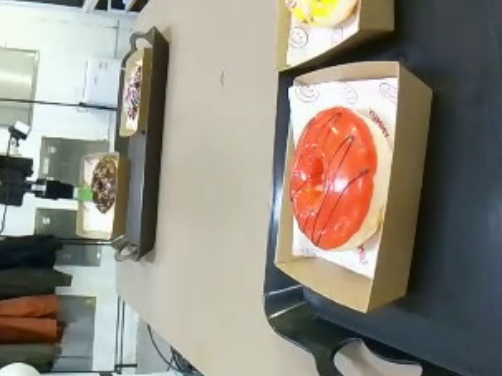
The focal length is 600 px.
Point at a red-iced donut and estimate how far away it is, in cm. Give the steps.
Pixel: (342, 159)
Edges: (340, 108), (340, 249)
Size in the image = 249 − 108 = 141 px
Actual size ≈ 9.1 cm
Distance = focal length × actual size ÷ size in the image = 600 × 9.1 ÷ 141 = 38.7 cm
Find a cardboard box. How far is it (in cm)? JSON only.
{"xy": [352, 290], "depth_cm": 36.2}
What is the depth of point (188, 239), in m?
0.796
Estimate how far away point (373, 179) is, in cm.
34.4
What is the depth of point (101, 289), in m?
4.650
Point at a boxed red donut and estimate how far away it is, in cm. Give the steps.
Pixel: (360, 116)
Edges: (341, 303), (363, 63)
Size in the image = √((363 − 341)² + (303 − 63)²) = 241 px
Actual size ≈ 15.3 cm
Distance = focal length × actual size ÷ size in the image = 600 × 15.3 ÷ 241 = 38.1 cm
